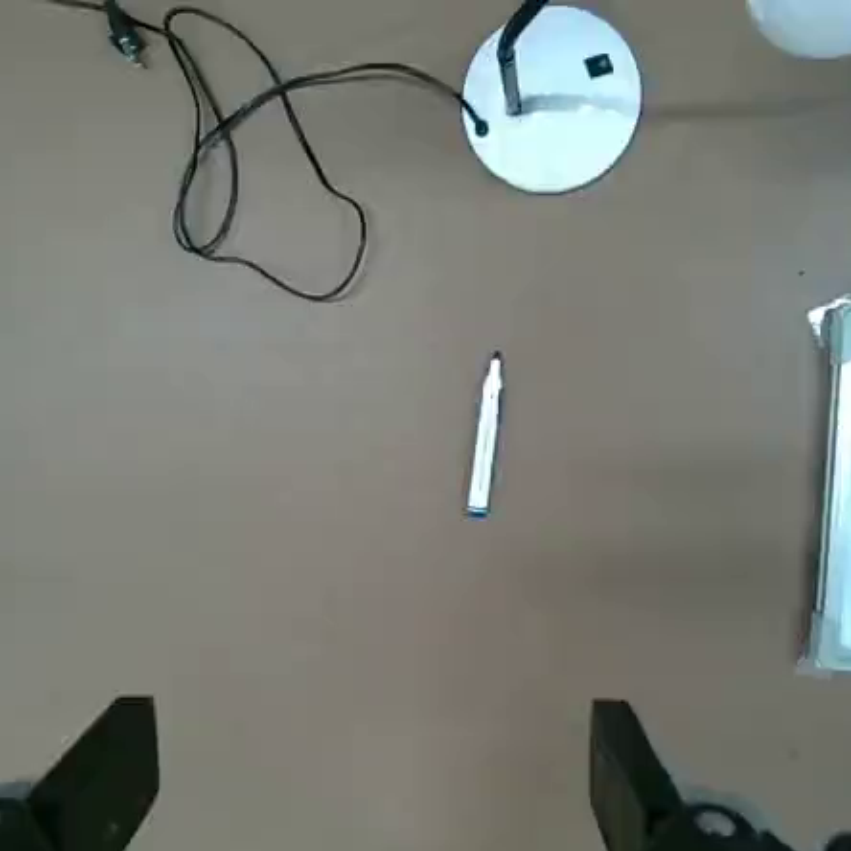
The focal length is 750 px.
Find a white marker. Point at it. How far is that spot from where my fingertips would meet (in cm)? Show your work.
Where the fingertips would meet: at (377, 711), depth ≈ 15.6 cm
White marker: at (487, 411), depth ≈ 61.6 cm
Ahead = object depth - fingertip depth = 61.6 - 15.6 = 46.0 cm
Right of the fingertips ≈ 6.7 cm
Down from the fingertips ≈ -10.0 cm
Total distance = √(ahead² + right² + down²) = √(46.0² + 6.7² + (-10.0)²) = 47.5 cm
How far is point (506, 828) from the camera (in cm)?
65.7
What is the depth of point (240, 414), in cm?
64.1
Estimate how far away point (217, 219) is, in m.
0.626
